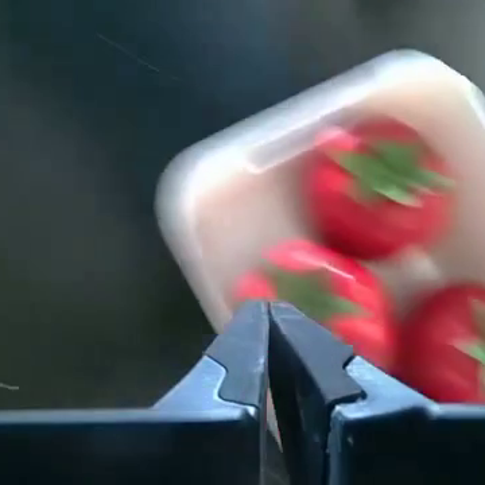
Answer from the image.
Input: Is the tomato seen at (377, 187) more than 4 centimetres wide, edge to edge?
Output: yes
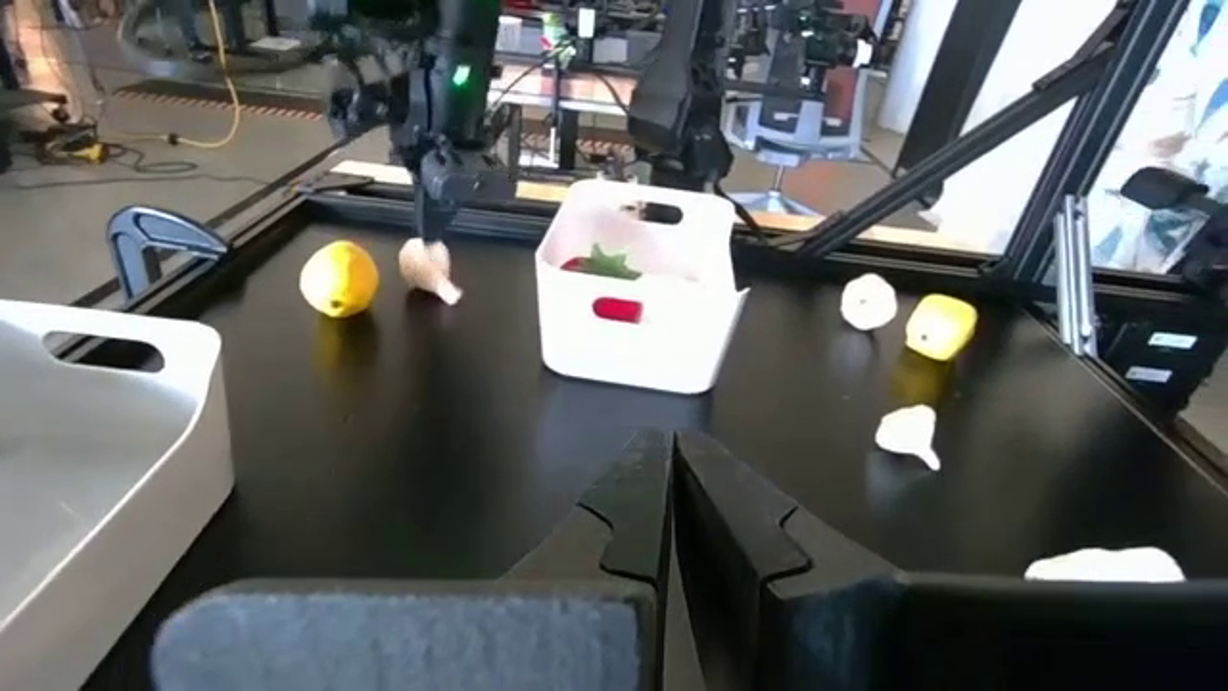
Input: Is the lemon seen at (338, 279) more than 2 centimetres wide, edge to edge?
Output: yes
